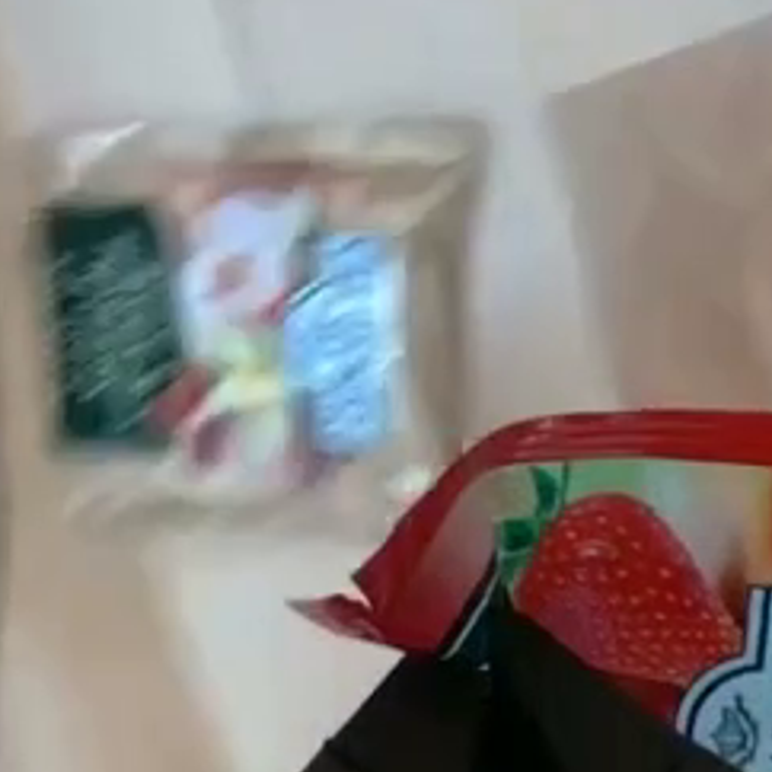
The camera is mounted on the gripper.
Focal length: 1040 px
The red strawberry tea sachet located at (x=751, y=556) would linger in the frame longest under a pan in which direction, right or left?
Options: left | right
right
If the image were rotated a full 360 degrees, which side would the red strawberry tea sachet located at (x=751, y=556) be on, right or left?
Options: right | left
right
